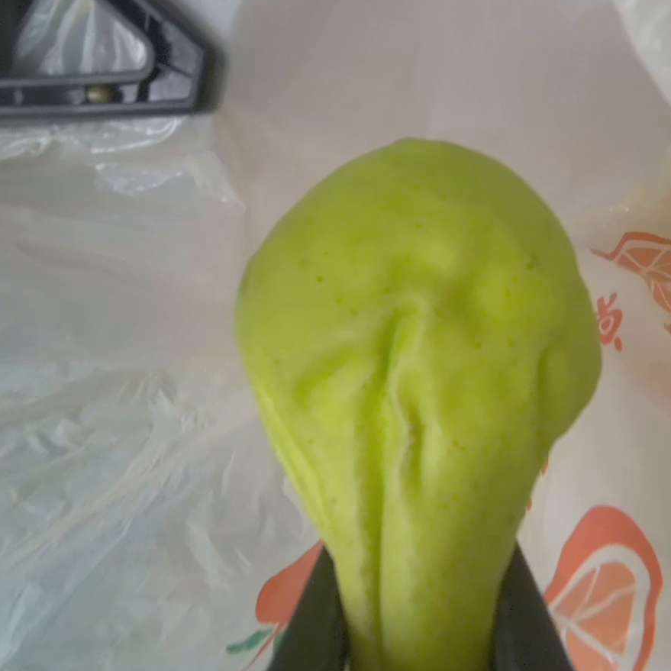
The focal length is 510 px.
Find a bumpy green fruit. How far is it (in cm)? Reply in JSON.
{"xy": [420, 340], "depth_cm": 7.0}
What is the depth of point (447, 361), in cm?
7.0
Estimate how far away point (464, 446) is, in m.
0.07
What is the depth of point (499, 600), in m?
0.07
